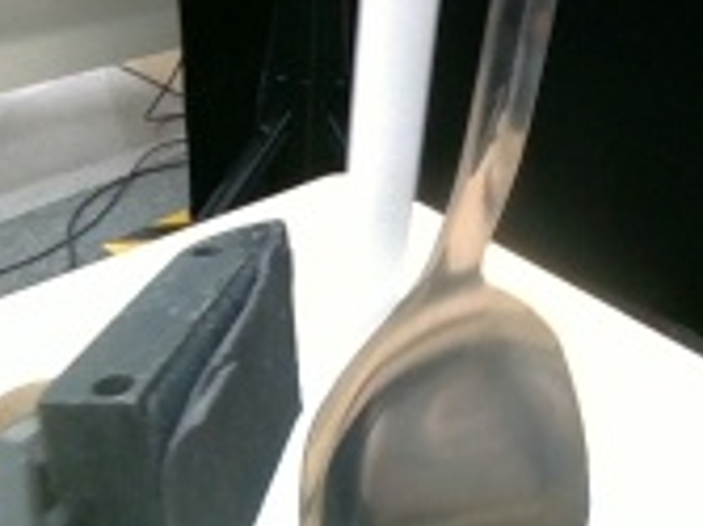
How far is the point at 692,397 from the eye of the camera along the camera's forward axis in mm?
417

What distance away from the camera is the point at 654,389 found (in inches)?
16.50

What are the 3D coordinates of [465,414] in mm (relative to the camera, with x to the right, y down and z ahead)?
(27, 35, 209)

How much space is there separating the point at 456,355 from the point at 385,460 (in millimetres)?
28

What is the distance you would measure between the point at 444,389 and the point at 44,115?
1.974 meters

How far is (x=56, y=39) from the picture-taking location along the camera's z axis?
159.1 centimetres

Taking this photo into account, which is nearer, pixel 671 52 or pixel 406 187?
pixel 406 187

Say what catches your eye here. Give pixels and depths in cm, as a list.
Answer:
- steel turner [448,477]: 20.9 cm

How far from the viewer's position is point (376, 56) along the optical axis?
22.5 cm

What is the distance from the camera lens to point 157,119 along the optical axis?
209.1cm

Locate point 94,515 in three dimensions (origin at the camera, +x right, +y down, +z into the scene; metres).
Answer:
(-0.019, 0.019, 0.073)

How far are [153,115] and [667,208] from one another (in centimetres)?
138.3

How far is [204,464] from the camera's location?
0.079 meters

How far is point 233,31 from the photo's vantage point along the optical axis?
1312mm

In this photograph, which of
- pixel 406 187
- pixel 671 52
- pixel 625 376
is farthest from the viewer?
pixel 671 52

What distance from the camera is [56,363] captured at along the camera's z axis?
42.1cm

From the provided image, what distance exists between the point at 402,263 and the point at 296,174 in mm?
1217
